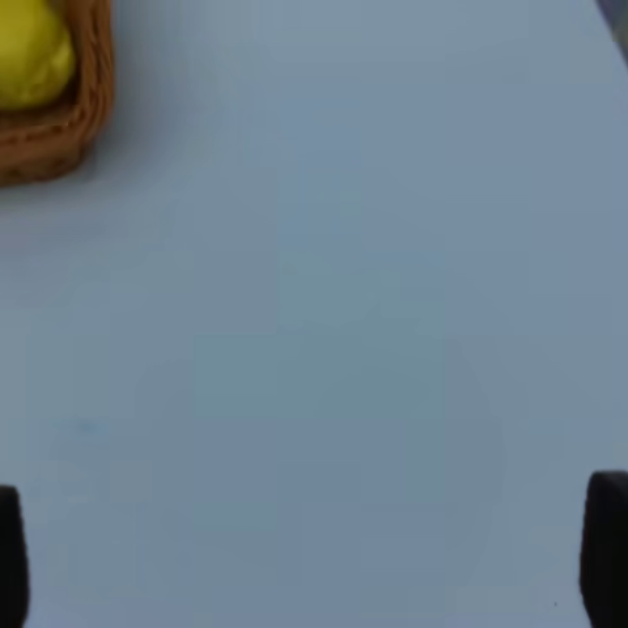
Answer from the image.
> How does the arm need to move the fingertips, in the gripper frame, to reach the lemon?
Move 0.148 meters to the left, 0.043 meters up and 0.347 meters forward.
